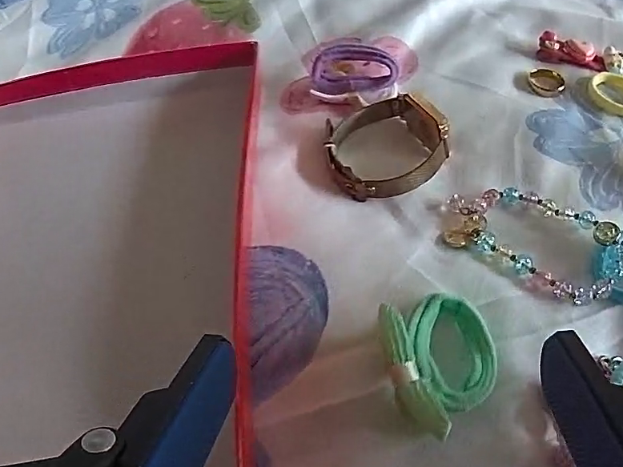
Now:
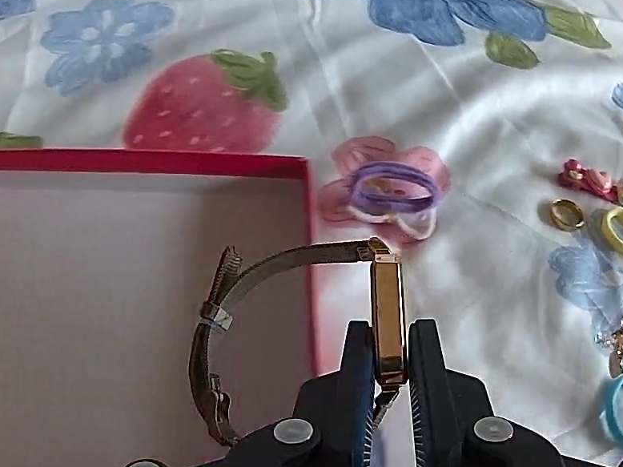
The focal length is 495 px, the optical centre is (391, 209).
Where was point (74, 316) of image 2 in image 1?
[45, 209]
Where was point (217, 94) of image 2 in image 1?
[197, 28]
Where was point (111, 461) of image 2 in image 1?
[57, 330]
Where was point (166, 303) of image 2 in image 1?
[125, 185]
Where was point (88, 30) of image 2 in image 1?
[83, 2]
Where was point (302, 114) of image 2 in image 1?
[273, 29]
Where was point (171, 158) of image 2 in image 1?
[136, 64]
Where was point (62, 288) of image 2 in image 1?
[39, 189]
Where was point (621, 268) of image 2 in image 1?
[612, 126]
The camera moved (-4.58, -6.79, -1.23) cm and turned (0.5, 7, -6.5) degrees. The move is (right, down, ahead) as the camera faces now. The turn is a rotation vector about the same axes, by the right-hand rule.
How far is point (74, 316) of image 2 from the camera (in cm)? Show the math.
Same point in image 1: (45, 209)
Lens distortion: too large to triangulate
Depth ~ 19.0 cm
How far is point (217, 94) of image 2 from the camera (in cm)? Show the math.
Same point in image 1: (197, 28)
Lens distortion: too large to triangulate
Depth ~ 31.8 cm
